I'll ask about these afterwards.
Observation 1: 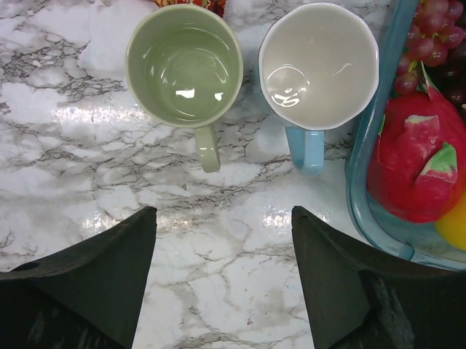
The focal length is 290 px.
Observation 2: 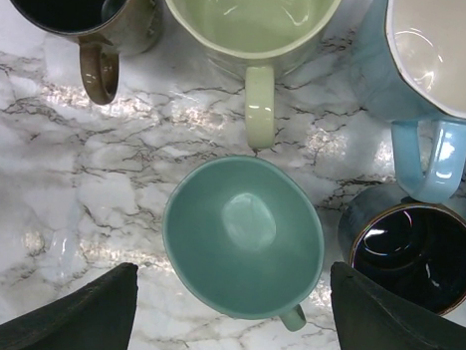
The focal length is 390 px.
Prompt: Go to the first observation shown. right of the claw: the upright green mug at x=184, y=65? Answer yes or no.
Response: no

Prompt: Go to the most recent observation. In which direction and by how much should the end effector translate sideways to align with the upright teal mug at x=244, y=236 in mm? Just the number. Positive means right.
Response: 4

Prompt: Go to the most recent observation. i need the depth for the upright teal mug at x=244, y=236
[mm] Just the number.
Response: 279

